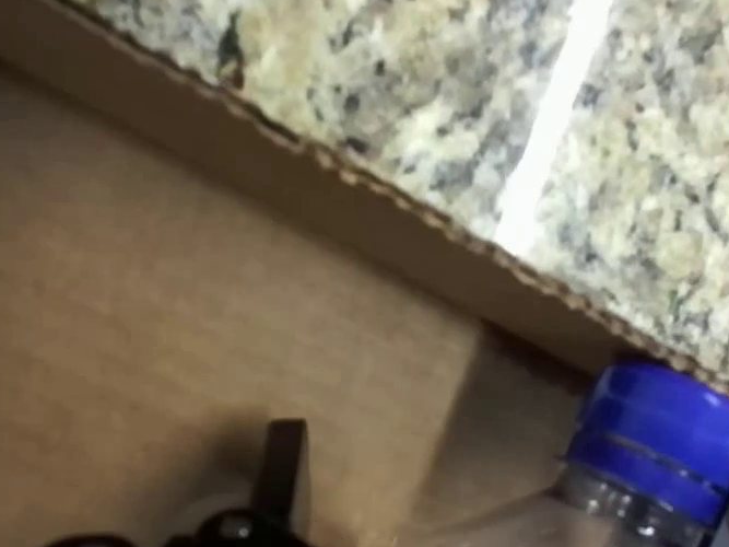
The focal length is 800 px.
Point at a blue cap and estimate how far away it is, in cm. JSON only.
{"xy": [665, 434], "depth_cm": 14.1}
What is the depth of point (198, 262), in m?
0.159
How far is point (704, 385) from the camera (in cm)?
14.5
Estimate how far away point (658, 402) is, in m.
0.143
